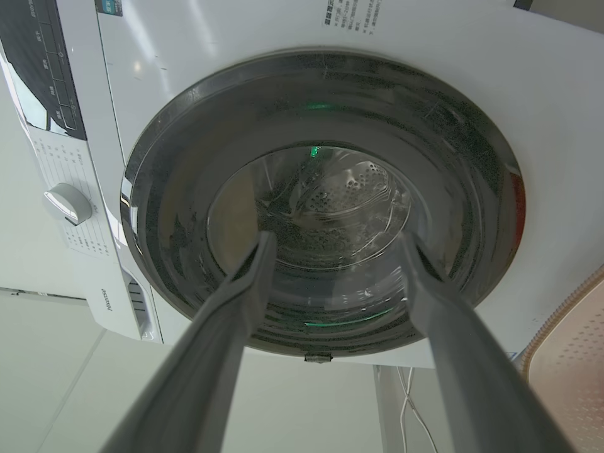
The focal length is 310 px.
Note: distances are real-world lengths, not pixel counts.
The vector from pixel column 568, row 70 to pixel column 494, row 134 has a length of 4.5 inches.
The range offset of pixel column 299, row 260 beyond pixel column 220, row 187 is 6.0 inches.
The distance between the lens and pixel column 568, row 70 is 11.5 inches.
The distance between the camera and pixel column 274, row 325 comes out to 20.5 inches.
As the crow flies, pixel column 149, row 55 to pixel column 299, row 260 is 13.2 inches.
